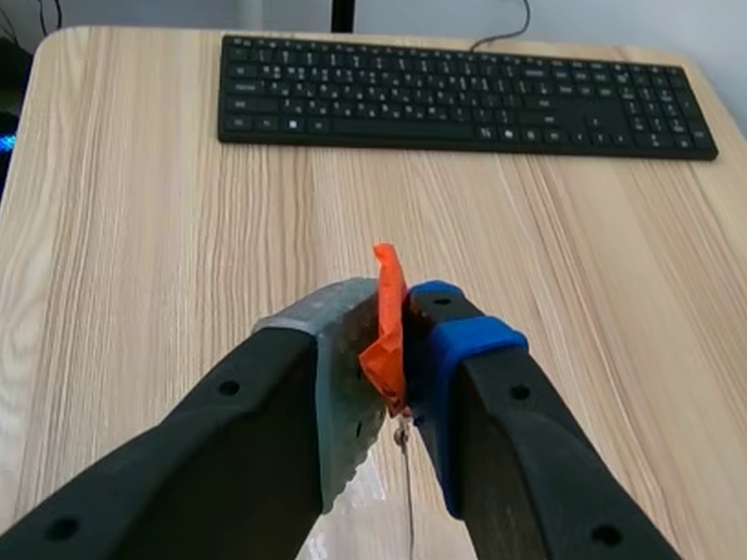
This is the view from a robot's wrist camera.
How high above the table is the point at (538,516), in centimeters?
It's 31.1 cm up.
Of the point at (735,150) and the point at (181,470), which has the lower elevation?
The point at (735,150) is lower.
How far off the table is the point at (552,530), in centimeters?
Its height is 31.2 cm.
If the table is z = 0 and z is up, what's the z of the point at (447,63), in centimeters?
It's 1.8 cm up.
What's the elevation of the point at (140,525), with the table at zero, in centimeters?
Its height is 30.8 cm.
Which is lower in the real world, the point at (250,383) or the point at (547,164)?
The point at (547,164) is lower.
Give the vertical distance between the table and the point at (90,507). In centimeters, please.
Its height is 30.7 cm.
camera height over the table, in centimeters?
The camera is at 37.6 cm.
